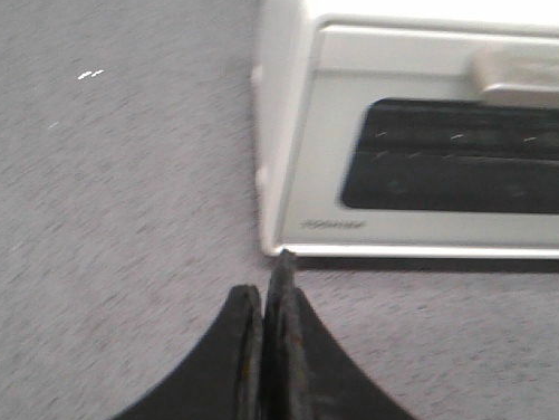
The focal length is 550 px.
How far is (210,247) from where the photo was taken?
399mm

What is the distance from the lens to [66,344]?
33.7cm

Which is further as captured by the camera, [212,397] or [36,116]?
[36,116]

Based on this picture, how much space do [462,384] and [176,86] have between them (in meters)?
0.36

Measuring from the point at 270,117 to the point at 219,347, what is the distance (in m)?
0.27

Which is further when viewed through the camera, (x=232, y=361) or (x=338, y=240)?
(x=338, y=240)

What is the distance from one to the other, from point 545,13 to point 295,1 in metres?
0.12

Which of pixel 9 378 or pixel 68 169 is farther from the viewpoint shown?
pixel 68 169

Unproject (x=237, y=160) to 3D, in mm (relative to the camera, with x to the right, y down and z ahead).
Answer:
(-36, -42, 465)

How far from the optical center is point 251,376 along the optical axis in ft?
0.30

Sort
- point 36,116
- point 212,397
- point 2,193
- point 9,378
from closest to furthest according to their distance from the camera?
1. point 212,397
2. point 9,378
3. point 2,193
4. point 36,116

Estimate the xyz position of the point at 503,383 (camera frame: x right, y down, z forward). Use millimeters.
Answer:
(141, 109, 352)

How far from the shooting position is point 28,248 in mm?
380

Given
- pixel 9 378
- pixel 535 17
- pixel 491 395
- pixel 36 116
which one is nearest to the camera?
pixel 535 17

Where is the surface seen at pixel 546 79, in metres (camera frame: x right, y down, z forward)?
(0.119, -0.058, 0.248)

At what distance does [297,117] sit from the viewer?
28.3cm

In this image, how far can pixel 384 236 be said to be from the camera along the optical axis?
0.37 metres

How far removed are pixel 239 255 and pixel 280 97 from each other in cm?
13.5

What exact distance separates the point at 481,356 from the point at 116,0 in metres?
0.52

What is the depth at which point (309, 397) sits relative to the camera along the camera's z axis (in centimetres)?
7.5

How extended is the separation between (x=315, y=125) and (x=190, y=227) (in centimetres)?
15.7

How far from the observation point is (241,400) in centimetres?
7.6

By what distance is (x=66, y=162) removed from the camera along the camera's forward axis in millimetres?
440
